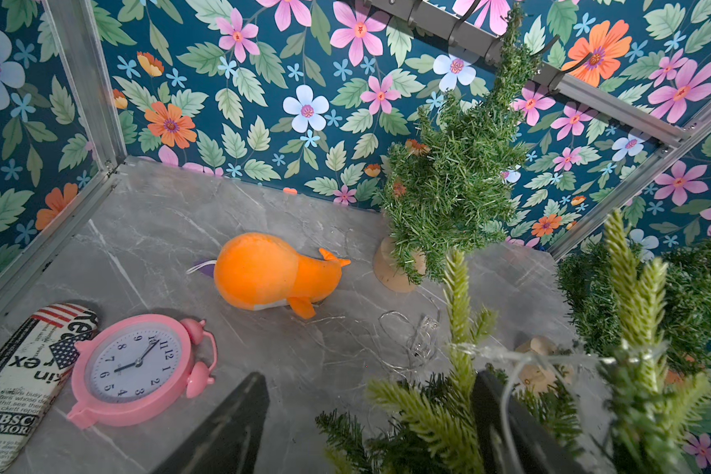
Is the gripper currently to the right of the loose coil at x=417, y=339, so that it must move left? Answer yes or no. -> No.
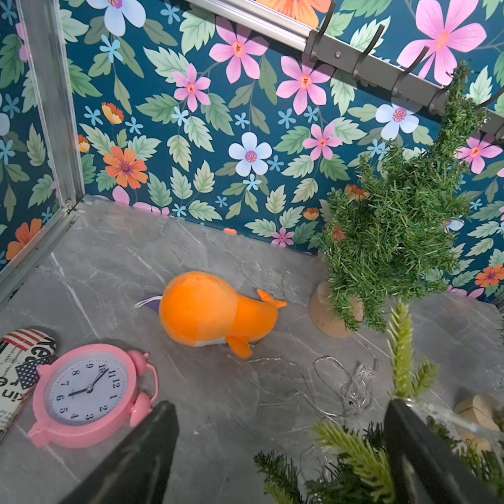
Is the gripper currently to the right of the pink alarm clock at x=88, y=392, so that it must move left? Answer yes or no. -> Yes.
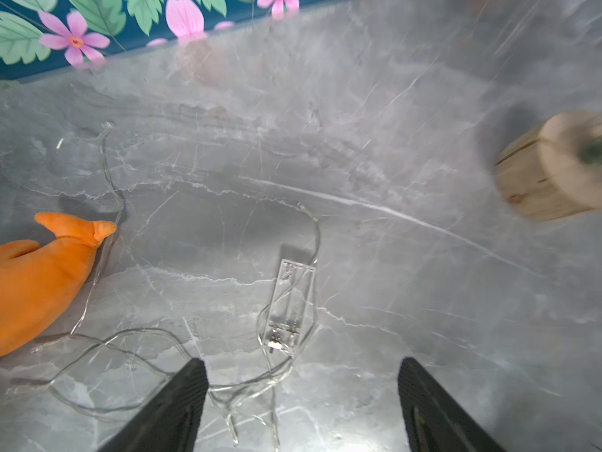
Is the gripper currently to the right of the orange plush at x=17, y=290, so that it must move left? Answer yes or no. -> Yes.
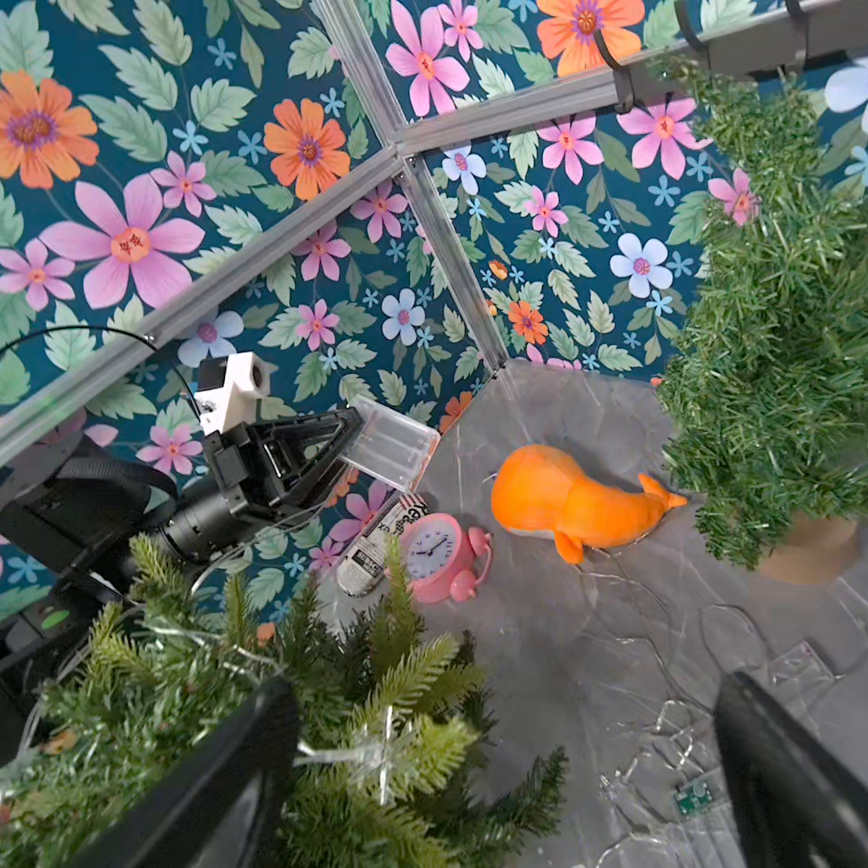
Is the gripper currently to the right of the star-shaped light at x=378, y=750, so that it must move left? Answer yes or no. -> Yes.
